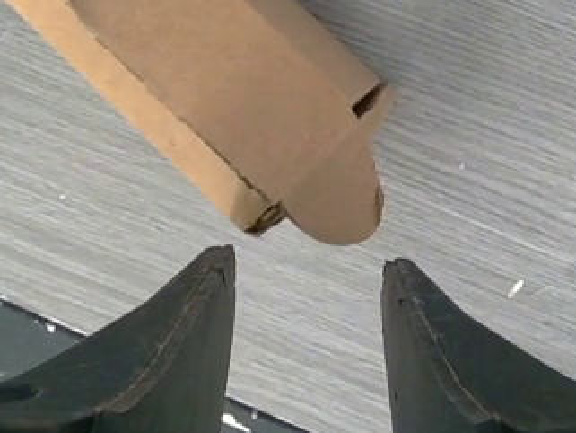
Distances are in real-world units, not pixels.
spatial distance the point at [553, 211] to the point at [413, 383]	19 cm
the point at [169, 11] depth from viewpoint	15 cm
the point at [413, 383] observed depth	10 cm
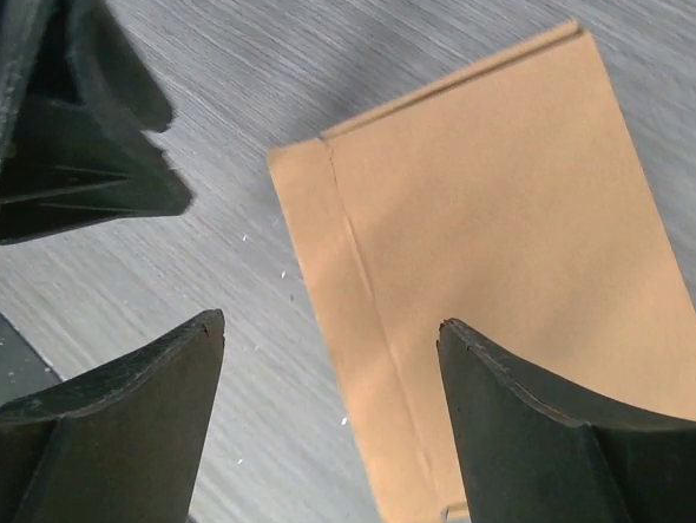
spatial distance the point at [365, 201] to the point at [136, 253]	17 cm
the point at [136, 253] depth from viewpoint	31 cm
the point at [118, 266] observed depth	32 cm
